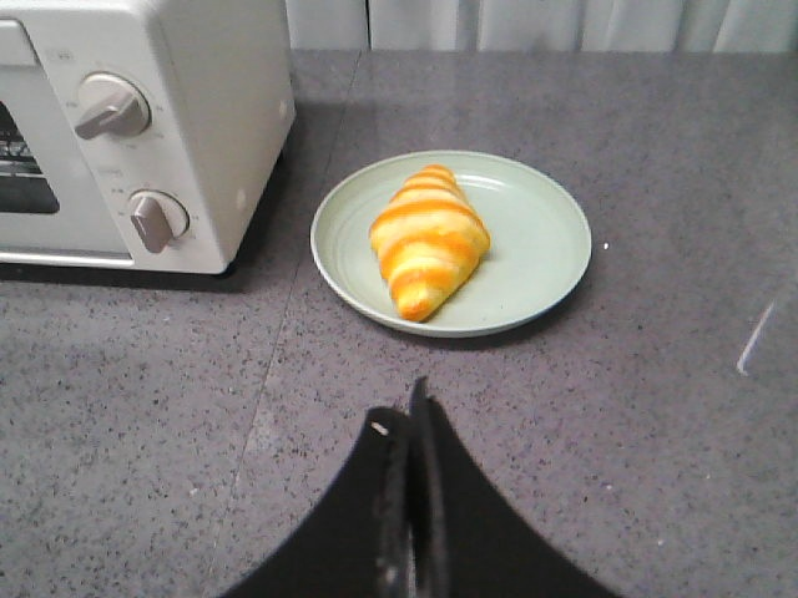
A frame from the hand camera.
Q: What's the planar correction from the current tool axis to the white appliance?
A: Left: 133 millimetres; up: 44 millimetres
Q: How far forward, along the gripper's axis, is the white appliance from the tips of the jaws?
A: Approximately 233 millimetres
